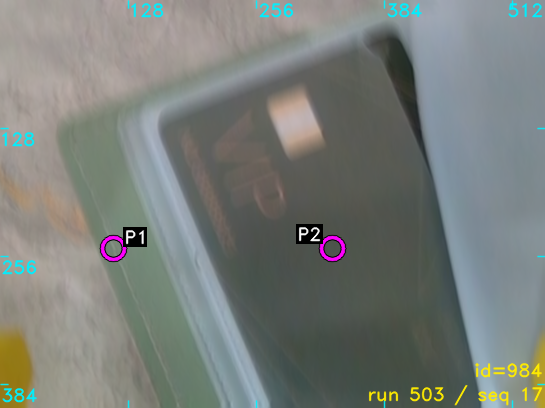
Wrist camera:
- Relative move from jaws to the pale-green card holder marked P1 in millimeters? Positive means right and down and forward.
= [-35, -12, +19]
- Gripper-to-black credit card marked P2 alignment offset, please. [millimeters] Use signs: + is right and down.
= [+10, -14]
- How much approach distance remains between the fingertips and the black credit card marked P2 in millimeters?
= 16
